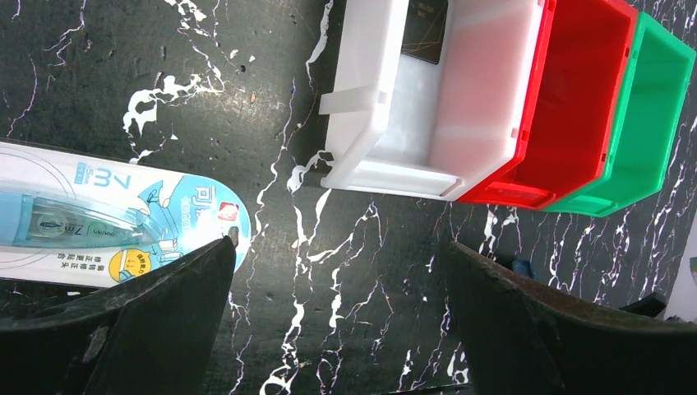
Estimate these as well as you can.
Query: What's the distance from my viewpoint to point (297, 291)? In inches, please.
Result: 10.9 inches
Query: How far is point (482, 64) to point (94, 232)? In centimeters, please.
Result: 27.9 centimeters
